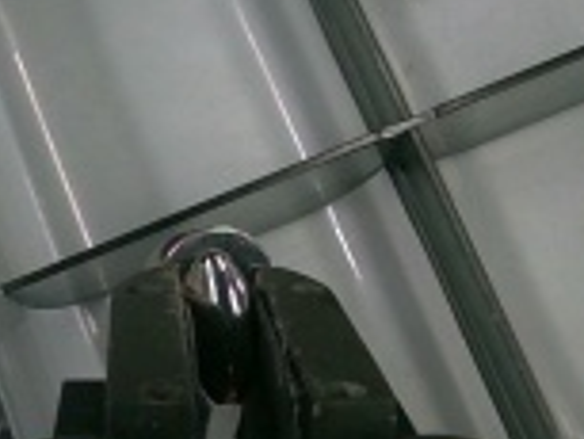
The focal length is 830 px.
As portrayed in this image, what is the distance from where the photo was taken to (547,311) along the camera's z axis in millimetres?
134

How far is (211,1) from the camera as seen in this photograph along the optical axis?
0.14 metres

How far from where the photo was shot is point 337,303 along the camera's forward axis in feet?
0.30

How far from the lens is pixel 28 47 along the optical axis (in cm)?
14.2

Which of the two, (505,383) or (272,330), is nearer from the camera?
(272,330)

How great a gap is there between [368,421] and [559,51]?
0.09 m

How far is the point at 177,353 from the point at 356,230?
2.39 inches

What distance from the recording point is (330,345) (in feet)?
0.27

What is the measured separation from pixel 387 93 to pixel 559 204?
32 millimetres

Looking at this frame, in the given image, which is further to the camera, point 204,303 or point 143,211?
point 143,211

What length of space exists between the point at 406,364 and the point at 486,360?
0.039 ft

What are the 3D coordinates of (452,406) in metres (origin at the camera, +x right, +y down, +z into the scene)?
(0.024, 0.029, 0.129)

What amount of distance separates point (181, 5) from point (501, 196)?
0.202 feet

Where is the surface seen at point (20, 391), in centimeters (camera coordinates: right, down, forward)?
(-4.2, 2.6, 12.2)

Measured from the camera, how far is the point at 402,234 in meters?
0.14

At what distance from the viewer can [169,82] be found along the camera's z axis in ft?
0.46

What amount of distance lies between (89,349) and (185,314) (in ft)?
0.15

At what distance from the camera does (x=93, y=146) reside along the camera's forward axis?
0.14m

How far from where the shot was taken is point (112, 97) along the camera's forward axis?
0.459 ft

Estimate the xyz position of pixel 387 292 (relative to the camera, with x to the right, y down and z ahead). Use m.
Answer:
(0.014, 0.012, 0.133)
